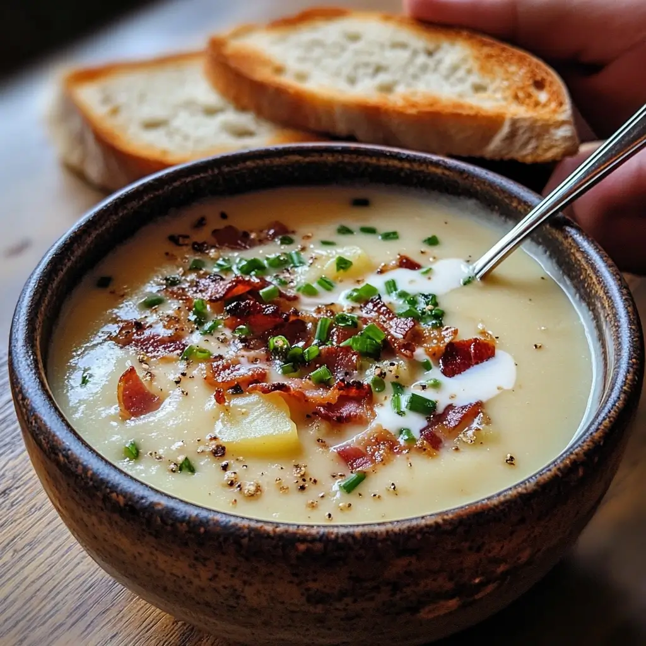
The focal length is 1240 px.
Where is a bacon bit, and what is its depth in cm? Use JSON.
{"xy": [149, 339], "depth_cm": 28.1}
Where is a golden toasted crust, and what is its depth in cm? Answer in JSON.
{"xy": [410, 109], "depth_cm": 36.8}
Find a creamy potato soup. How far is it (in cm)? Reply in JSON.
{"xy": [323, 358], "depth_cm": 27.3}
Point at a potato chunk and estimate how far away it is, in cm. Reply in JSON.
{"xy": [257, 425], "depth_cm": 25.5}
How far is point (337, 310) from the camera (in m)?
0.290
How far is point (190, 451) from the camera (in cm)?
25.2
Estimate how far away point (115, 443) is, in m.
0.253
